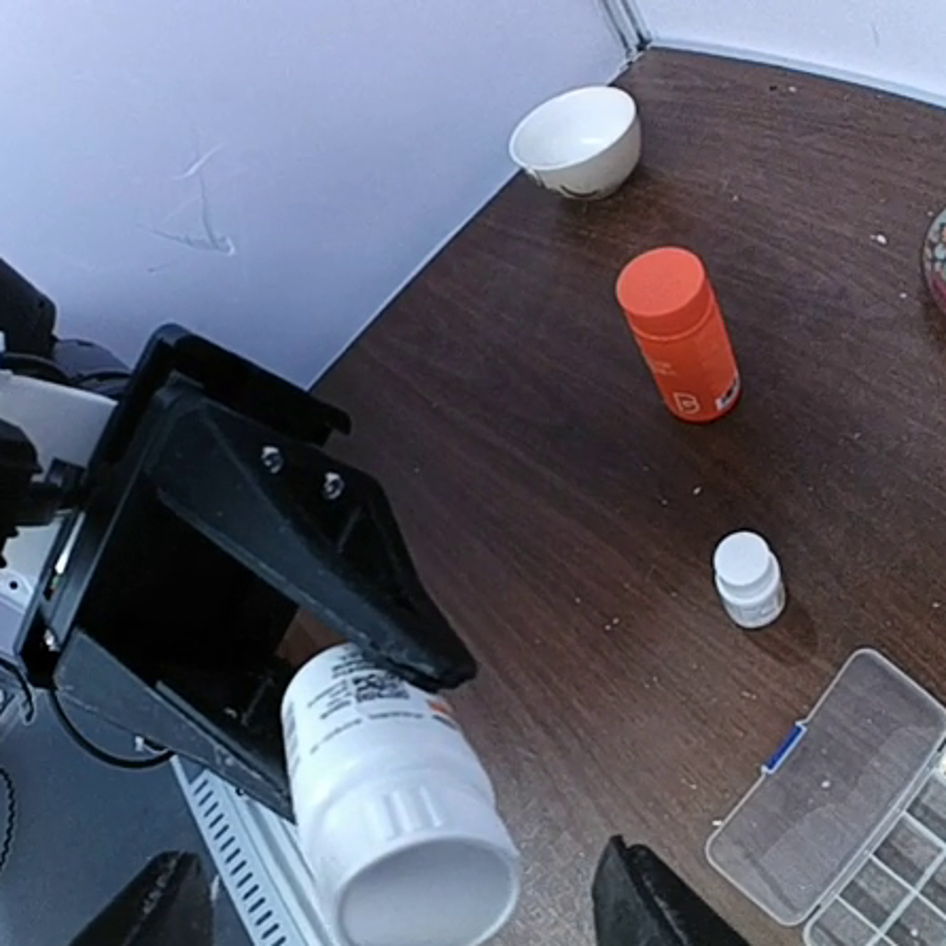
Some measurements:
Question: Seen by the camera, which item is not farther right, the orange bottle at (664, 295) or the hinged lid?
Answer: The orange bottle.

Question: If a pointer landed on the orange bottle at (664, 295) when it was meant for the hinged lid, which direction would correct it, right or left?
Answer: Right.

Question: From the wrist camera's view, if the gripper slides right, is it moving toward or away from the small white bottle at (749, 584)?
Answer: Toward.

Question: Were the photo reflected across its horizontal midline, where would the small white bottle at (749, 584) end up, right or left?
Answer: Right.

